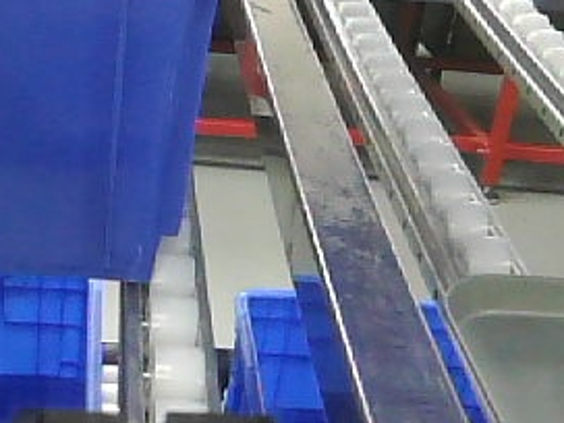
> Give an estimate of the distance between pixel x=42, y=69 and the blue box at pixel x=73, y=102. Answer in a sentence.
The distance is about 1.8 centimeters.
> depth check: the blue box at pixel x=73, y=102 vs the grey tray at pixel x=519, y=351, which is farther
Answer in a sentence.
It would be the grey tray.
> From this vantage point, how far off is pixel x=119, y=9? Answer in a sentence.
It's 37.7 centimeters away.
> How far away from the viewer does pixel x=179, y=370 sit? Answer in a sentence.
I'd estimate 45.1 centimeters.
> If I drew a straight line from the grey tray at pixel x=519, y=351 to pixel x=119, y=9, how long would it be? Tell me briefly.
Close to 22.8 centimeters.
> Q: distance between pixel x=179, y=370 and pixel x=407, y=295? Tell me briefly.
Estimated: 10.3 centimeters.
